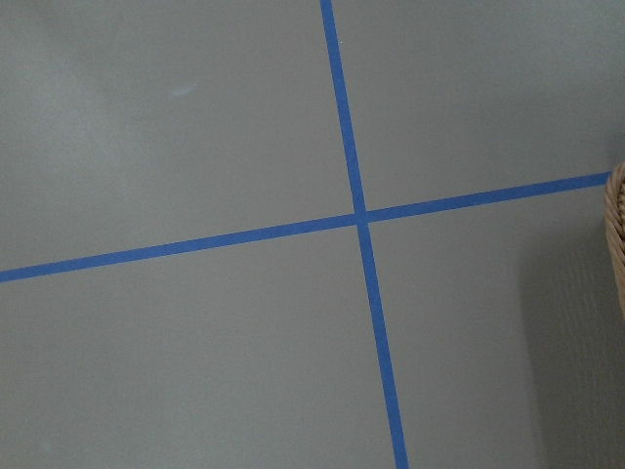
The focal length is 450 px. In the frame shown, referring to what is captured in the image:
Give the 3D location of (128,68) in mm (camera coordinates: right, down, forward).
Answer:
(-174, -158, 427)

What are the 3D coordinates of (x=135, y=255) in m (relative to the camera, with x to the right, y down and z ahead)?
(-0.162, 0.017, 0.414)

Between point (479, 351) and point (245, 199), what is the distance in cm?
23.9

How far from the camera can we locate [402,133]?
39.8 centimetres

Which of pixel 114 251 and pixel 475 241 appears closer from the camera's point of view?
pixel 475 241

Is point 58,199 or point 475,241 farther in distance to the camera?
point 58,199

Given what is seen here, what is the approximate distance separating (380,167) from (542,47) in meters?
0.17

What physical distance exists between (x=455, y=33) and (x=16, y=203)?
0.43 metres

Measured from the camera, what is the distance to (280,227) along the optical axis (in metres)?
0.40

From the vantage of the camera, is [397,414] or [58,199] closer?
[397,414]

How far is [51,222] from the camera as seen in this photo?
424mm

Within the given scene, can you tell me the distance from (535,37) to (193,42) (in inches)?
12.06

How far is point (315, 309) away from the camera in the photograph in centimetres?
39.5

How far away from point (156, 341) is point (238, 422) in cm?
10.2

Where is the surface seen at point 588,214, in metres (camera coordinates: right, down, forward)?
(0.230, -0.018, 0.377)

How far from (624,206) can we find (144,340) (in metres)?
0.40

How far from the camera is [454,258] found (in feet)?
1.27

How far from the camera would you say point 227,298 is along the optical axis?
40.3cm

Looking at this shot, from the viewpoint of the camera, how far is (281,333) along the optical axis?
0.40 meters

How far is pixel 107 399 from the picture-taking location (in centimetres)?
40.8

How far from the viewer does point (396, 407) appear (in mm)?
383
